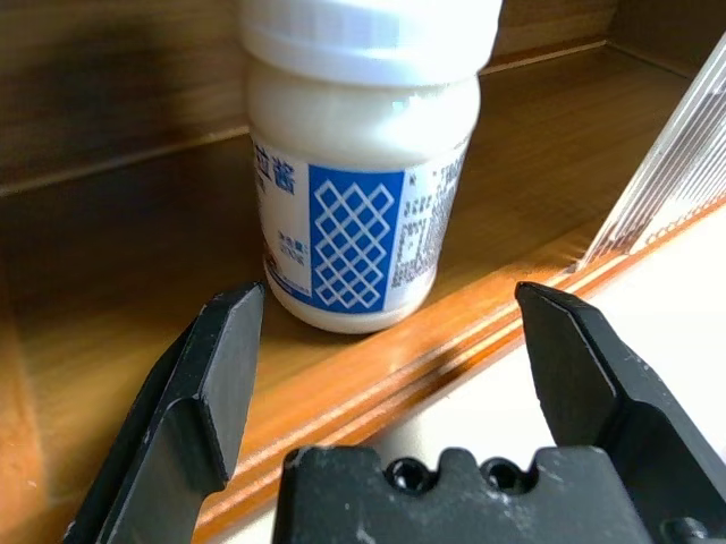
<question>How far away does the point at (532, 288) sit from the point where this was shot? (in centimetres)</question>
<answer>10.9 cm</answer>
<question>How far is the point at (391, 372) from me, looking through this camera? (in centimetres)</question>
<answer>12.4 cm</answer>
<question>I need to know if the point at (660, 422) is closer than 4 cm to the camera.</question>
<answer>no</answer>
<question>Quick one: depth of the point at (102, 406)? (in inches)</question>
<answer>4.4 in</answer>
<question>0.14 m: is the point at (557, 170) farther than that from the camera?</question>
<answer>yes</answer>
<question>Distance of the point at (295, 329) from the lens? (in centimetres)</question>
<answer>13.3 cm</answer>
